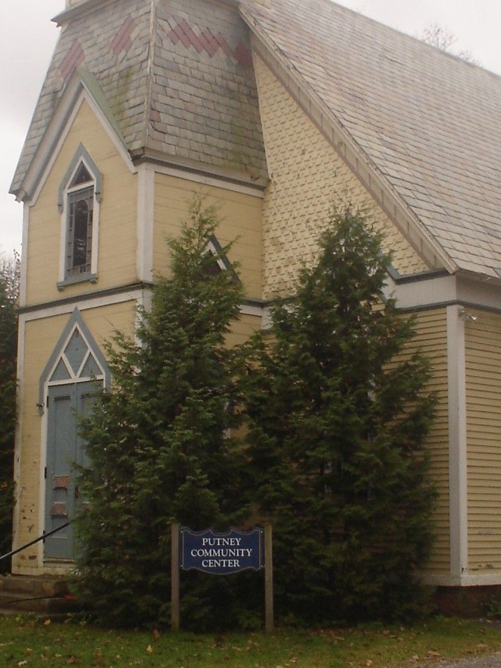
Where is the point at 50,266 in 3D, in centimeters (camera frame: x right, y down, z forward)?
(-332, -111, 1741)

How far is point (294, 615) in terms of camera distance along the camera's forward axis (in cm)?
1278

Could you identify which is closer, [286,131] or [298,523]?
[298,523]

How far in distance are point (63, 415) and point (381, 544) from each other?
20.3 ft

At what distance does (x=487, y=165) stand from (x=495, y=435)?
19.2ft

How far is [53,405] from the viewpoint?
55.4 feet

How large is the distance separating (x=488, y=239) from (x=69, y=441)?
280 inches

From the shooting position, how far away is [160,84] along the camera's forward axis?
16609 millimetres

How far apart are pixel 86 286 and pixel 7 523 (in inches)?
166

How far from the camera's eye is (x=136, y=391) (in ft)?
42.7

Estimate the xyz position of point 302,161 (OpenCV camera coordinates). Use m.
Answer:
(0.84, -2.77, 16.83)

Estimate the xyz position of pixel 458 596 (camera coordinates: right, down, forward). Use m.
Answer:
(2.71, 3.42, 13.66)

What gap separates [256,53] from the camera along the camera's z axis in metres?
18.3

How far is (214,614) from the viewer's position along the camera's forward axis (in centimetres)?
1252

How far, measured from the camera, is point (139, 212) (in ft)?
51.4

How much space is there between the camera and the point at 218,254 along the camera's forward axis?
13742mm

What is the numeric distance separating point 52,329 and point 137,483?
17.5 feet

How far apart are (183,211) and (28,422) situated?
4.40 meters

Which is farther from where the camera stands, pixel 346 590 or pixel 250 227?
pixel 250 227

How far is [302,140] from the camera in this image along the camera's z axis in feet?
55.4

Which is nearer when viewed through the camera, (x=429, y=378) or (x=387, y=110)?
(x=429, y=378)
